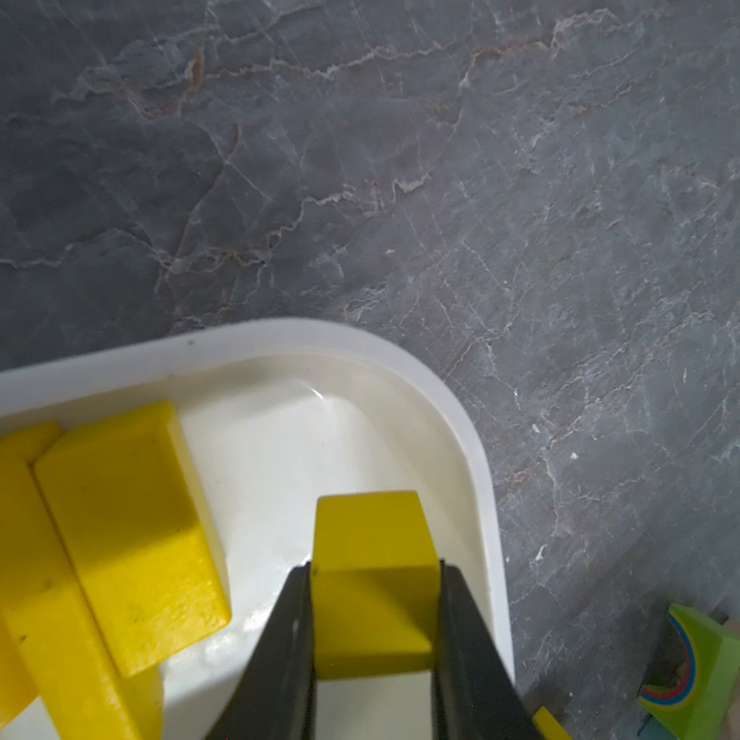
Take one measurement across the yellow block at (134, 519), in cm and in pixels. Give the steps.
Real size ≈ 5.9 cm
Opposite edges: (97, 423), (184, 647)
Size in pixels = √((184 - 97)² + (647 - 423)²) = 240 px
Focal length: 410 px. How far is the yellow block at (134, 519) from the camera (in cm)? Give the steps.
Distance from the camera = focal length × real size / size in pixels = 410 × 5.9 / 240 = 10.1 cm
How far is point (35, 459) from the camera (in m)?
0.095
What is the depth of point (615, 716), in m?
0.240
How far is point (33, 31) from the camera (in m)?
0.107
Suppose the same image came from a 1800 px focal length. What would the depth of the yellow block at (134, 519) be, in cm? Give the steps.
Distance from the camera = focal length × real size / size in pixels = 1800 × 5.9 / 240 = 44.2 cm
